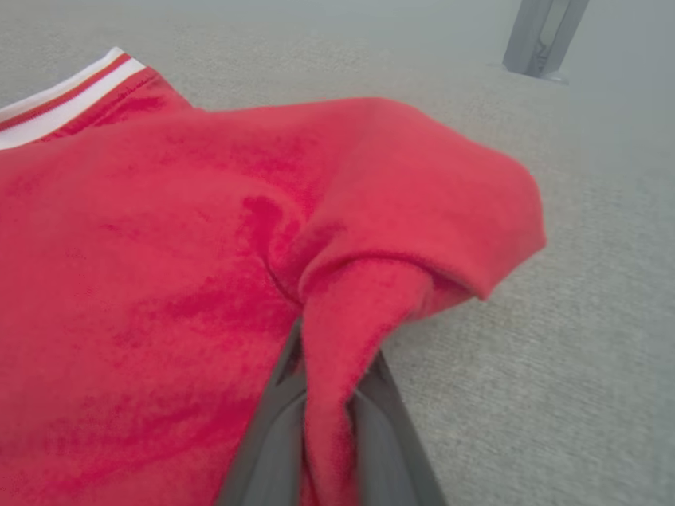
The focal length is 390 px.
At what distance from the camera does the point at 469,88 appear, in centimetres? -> 24.7 centimetres.
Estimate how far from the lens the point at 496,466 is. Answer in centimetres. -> 11.1 centimetres.
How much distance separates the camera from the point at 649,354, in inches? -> 5.2 inches.
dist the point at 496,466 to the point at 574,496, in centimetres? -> 2.2 centimetres.
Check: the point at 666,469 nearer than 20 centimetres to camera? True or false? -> True.
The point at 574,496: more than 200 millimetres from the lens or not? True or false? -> False.
